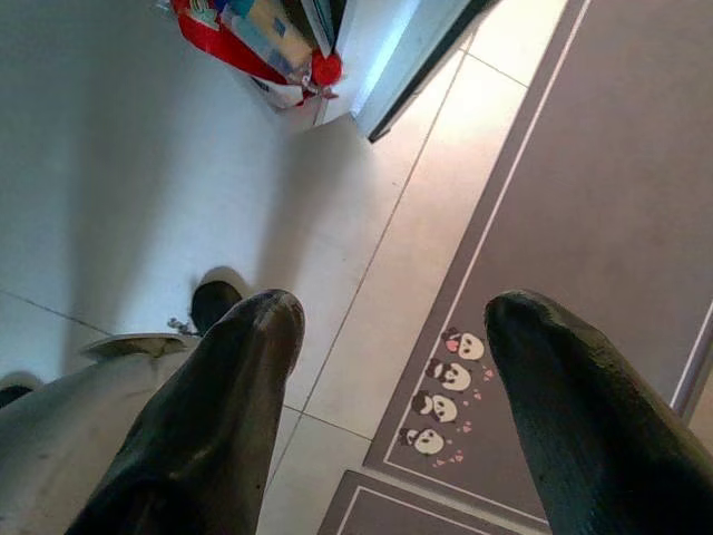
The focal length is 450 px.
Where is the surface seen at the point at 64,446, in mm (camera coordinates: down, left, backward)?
(81, 128, -196)

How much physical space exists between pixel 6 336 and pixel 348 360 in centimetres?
46.3

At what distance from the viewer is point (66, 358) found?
0.613m

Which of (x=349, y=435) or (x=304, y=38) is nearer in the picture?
(x=304, y=38)

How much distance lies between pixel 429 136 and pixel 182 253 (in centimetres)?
39.1

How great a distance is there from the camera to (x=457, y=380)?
26.00 inches

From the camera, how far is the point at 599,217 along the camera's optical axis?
2.273ft

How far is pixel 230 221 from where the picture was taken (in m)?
0.632

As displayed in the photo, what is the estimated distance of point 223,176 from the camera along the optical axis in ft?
2.054

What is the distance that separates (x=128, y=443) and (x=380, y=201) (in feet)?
2.004

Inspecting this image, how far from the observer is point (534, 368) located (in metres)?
0.081

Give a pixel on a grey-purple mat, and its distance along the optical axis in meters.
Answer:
[579, 224], 0.690 meters

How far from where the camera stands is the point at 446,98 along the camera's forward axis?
0.664m

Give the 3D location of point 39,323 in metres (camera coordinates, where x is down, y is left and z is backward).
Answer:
(0.084, 0.428, -0.606)

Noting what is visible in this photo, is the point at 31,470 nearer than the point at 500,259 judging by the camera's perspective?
Yes

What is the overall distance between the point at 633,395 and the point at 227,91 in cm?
64.3

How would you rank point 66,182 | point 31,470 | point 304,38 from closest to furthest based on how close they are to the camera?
point 31,470, point 304,38, point 66,182

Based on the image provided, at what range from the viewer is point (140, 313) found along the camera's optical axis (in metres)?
0.626
